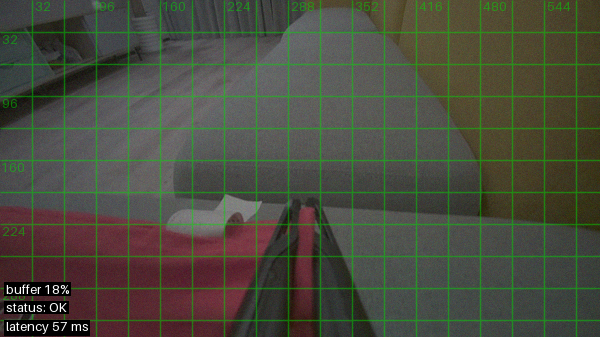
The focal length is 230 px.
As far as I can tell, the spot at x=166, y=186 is 858 millimeters from the camera.
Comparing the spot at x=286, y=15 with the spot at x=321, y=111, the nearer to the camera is the spot at x=321, y=111.
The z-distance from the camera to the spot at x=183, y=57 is 2352 millimeters.
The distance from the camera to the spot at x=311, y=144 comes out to 387 millimeters.
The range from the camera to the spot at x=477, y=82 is 436 millimeters.
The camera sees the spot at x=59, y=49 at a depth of 1748 millimeters.
